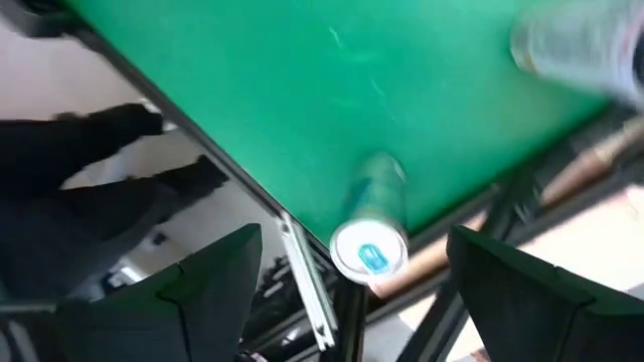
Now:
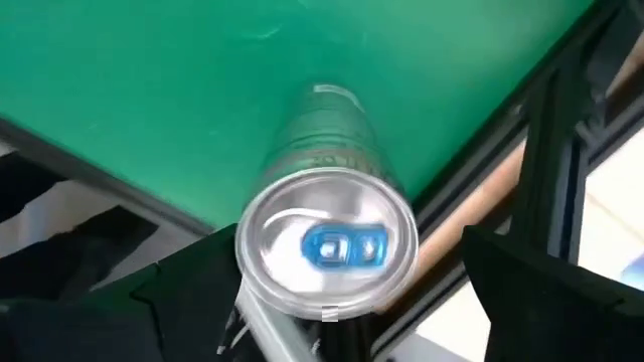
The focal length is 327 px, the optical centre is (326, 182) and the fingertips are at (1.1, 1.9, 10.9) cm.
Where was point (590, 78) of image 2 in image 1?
[536, 179]
